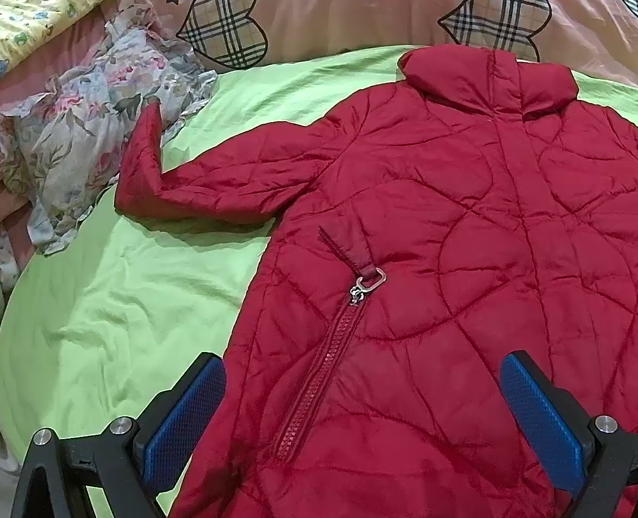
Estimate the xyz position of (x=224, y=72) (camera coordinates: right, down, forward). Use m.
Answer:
(-0.198, -0.364, 0.572)

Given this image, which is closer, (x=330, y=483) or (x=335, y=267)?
(x=330, y=483)

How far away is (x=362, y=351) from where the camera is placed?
0.236 meters

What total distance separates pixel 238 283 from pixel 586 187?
0.378 metres

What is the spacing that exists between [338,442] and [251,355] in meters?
0.089

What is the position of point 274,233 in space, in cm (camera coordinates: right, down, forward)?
(-4.5, -2.5, 33.3)

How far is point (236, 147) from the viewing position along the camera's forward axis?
0.426 metres

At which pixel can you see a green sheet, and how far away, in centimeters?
(114, 311), 33.1 centimeters

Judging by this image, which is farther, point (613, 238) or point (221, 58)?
point (221, 58)

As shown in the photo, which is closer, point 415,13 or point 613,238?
point 613,238

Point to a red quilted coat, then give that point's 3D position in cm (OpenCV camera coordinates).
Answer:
[493,267], at (14.2, 0.8, 24.7)

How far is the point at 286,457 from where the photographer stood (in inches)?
6.98

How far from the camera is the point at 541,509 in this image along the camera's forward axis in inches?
5.29

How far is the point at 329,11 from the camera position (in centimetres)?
43.9

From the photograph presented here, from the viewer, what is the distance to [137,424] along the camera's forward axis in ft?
0.241

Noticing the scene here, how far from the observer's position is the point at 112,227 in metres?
0.431

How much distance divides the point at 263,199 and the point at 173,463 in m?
0.298

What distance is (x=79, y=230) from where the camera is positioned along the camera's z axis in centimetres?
44.6

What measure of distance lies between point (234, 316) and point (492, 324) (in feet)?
0.720
